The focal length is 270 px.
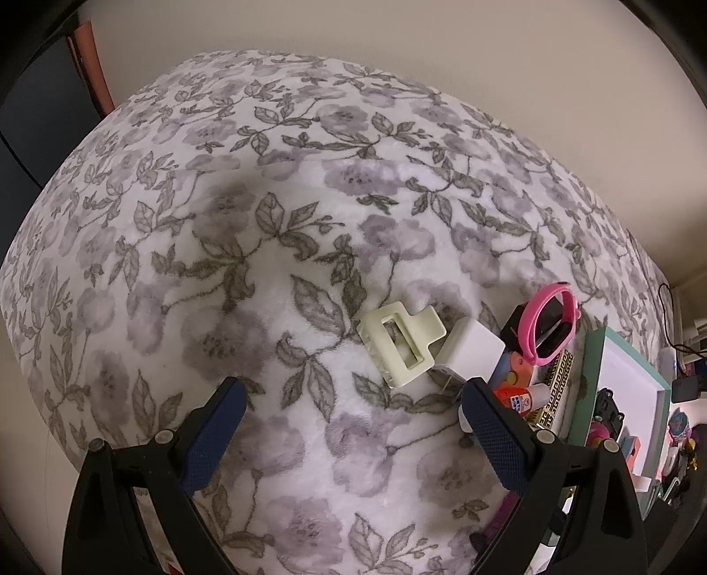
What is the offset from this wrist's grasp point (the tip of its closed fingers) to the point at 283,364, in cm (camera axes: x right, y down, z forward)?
(-4.8, 0.8, 5.5)

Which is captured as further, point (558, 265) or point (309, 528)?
point (558, 265)

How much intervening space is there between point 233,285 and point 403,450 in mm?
180

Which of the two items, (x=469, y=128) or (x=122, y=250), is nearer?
(x=122, y=250)

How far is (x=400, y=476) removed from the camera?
0.552ft

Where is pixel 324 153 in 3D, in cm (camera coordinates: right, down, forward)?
(-2.9, -15.8, 25.3)

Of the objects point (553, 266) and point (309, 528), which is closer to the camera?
point (309, 528)

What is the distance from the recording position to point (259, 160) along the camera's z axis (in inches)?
9.57

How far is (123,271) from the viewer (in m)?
0.191

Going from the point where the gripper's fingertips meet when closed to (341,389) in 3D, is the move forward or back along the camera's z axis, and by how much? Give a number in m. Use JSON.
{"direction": "forward", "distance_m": 0.055}

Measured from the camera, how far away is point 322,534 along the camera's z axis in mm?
146

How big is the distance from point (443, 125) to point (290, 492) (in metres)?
0.436

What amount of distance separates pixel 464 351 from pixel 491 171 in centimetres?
23.8

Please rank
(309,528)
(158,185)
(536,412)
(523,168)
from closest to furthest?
(309,528) → (536,412) → (158,185) → (523,168)

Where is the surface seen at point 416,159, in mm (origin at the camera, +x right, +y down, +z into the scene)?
(70, -160, 264)

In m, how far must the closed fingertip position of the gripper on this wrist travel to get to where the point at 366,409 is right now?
0.066

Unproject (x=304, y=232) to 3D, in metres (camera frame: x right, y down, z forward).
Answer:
(-0.040, -0.060, 0.220)

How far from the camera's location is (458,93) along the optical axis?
328 millimetres

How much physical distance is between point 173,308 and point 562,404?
36.7 cm

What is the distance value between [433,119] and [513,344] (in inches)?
12.05

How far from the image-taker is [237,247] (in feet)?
0.689

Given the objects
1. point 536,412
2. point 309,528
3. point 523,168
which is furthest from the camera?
point 523,168

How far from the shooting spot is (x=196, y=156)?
24.1 cm

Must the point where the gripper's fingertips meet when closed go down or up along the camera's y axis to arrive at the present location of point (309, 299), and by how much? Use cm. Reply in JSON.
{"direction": "up", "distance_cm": 3.8}

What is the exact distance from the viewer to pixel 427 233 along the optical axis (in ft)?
0.765

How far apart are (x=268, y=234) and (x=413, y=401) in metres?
0.176

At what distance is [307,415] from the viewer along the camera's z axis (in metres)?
0.177
